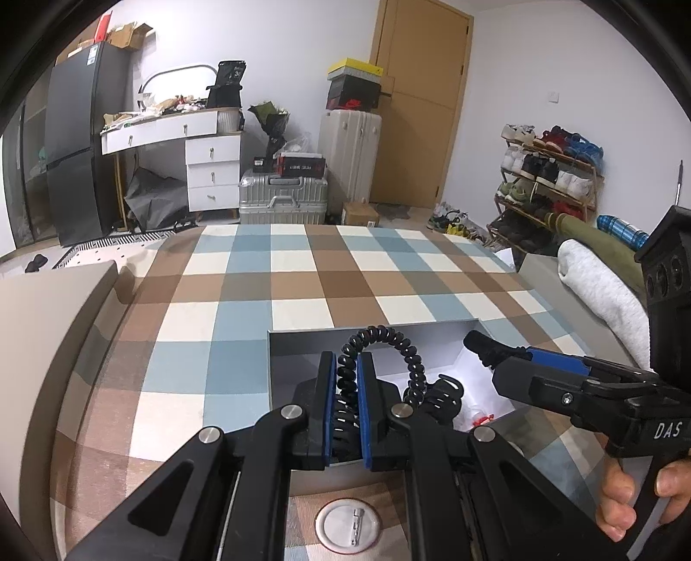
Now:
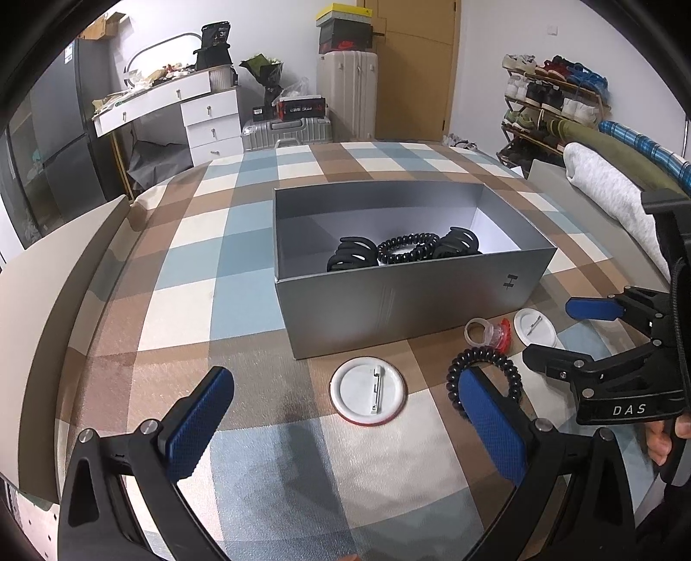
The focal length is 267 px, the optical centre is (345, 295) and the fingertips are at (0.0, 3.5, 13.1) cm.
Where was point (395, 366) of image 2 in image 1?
[373, 507]
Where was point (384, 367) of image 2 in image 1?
[363, 509]
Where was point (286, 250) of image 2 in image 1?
[278, 380]
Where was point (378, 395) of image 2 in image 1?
[357, 531]
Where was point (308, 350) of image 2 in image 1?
[297, 491]
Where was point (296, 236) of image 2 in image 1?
[288, 369]
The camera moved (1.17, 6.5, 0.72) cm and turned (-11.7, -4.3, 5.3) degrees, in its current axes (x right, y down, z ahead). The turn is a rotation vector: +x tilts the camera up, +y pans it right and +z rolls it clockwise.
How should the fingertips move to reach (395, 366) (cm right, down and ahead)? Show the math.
Match in image 1: (373, 507)
Lens distortion: too large to triangulate
Depth: about 15.2 cm
Right of the camera: about 2.9 cm
Down from the camera: about 4.2 cm
From the fingertips = (right, down, depth) - fingertips = (2.9, 4.2, 15.2) - (0.0, 3.5, 13.1) = (2.9, 0.7, 2.1) cm
Between the fingers? no
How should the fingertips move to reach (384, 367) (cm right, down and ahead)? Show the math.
Match in image 1: (363, 509)
Lens distortion: too large to triangulate
Depth: about 14.7 cm
Right of the camera = (x - centre x) * depth / focal length = (384 - 345) * 14.7 / 267 = 2.1 cm
Down from the camera = (y - centre y) * depth / focal length = (367 - 295) * 14.7 / 267 = 4.0 cm
From the fingertips = (right, down, depth) - fingertips = (2.1, 4.0, 14.7) - (0.0, 3.5, 13.1) = (2.1, 0.5, 1.6) cm
Between the fingers? maybe
